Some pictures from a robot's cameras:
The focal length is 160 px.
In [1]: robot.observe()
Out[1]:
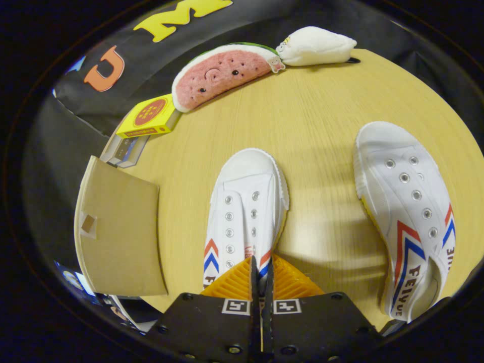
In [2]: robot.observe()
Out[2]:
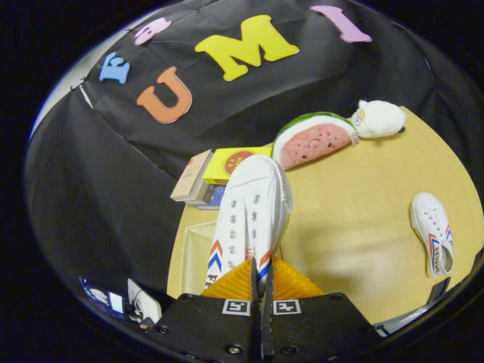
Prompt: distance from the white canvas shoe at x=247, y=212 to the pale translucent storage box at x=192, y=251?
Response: 30.3 centimeters.

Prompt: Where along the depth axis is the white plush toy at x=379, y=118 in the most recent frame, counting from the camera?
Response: 31.9 centimeters.

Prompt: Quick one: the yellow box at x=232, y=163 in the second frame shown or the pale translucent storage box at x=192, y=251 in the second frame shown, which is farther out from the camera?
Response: The yellow box.

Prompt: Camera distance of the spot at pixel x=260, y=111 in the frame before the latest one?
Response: 26.2 centimeters.

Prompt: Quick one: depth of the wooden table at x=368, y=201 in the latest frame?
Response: 30.9 centimeters.

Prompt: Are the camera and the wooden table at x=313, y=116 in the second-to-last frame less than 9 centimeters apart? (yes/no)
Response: No.

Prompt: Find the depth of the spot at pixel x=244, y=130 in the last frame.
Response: 78.7 centimeters.

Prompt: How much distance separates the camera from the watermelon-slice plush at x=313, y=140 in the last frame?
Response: 43.7 centimeters.

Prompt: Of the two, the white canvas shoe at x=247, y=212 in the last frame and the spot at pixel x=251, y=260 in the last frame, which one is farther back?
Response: The white canvas shoe at x=247, y=212 in the last frame.

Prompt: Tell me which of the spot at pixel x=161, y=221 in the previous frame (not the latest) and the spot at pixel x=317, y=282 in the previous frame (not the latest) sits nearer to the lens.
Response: The spot at pixel x=317, y=282 in the previous frame (not the latest).

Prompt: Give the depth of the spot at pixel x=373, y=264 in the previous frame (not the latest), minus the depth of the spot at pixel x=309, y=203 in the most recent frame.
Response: -32.5 centimeters.

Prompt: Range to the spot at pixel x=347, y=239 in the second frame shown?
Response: 28.7 centimeters.

